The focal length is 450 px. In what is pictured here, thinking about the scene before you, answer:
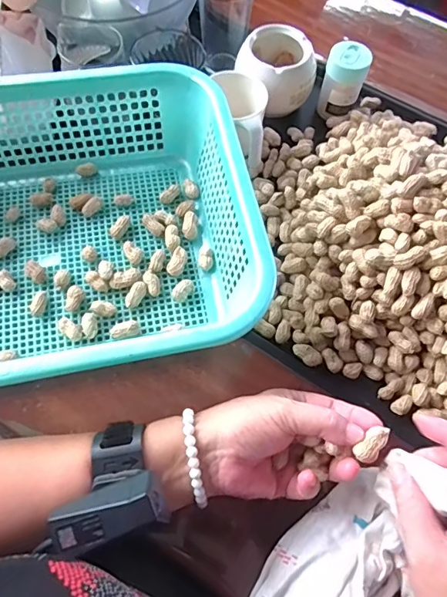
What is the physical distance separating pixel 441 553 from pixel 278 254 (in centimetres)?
30.7

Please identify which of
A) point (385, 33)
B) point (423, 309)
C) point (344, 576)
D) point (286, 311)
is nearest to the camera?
point (344, 576)

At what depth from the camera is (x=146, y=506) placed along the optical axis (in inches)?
10.09

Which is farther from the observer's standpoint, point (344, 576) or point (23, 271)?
point (23, 271)

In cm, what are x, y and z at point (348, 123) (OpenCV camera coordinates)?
(15.6, -21.8, 56.0)

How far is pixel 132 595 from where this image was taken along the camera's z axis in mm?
233

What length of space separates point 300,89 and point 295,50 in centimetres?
8.0

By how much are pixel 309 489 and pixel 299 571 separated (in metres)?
0.065

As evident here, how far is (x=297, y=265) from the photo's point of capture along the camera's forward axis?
46.5 cm

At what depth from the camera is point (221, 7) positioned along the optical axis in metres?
0.549

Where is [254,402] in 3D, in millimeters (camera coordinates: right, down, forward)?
(23, 75, 327)

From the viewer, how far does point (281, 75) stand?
1.707ft

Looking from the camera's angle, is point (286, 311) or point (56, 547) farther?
point (286, 311)

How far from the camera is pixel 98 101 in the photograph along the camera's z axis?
458 mm

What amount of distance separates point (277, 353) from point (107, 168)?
280 mm

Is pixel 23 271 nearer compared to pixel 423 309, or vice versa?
pixel 423 309

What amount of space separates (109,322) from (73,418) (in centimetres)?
9.2

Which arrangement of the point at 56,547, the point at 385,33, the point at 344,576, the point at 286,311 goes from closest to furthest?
the point at 56,547
the point at 344,576
the point at 286,311
the point at 385,33

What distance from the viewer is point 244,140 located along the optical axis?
49.2cm

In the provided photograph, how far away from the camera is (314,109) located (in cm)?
59.2

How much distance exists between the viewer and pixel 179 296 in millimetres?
429

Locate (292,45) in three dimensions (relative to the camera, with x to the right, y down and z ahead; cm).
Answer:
(8.9, -32.5, 57.9)

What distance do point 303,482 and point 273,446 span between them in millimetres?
31
